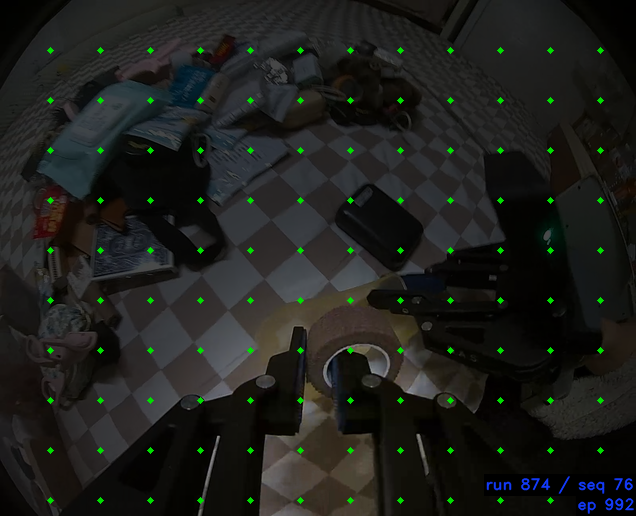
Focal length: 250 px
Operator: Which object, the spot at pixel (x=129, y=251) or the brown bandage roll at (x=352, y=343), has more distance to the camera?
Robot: The spot at pixel (x=129, y=251)
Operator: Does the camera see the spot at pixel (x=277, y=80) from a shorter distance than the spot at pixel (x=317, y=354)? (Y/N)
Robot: N
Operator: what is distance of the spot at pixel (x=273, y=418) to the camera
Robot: 6.7 cm
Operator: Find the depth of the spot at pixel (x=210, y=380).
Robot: 16.4 cm
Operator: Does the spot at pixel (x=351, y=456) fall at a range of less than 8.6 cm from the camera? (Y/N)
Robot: N
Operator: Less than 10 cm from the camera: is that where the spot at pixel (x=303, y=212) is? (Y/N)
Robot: N
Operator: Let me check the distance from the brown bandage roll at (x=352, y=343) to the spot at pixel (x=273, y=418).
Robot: 4.4 cm
